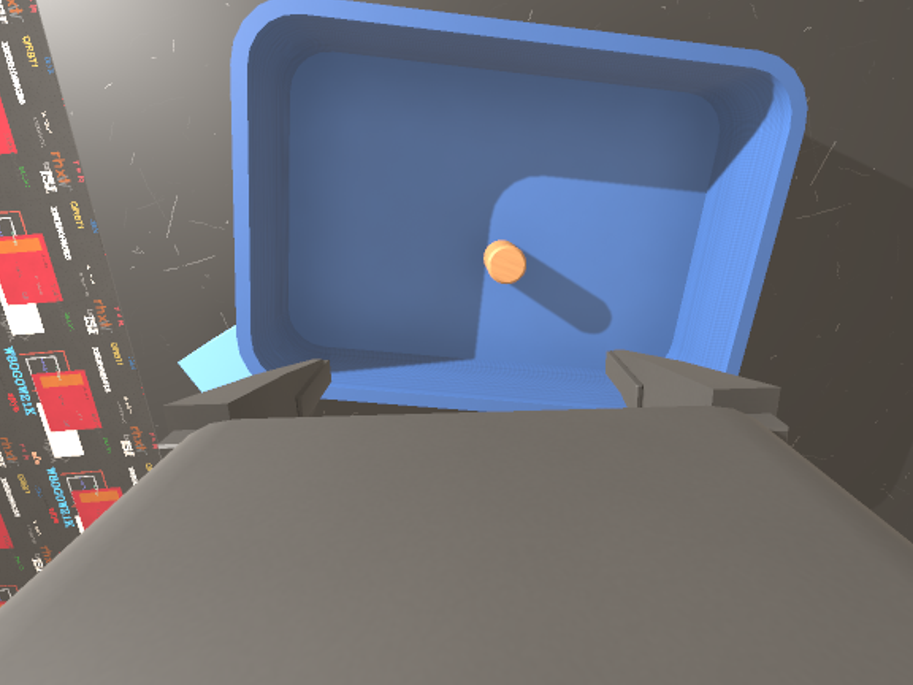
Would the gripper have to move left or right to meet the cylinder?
Right.
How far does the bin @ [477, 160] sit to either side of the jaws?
Right: 0.3 inches.
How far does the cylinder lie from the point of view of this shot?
10.0 inches.
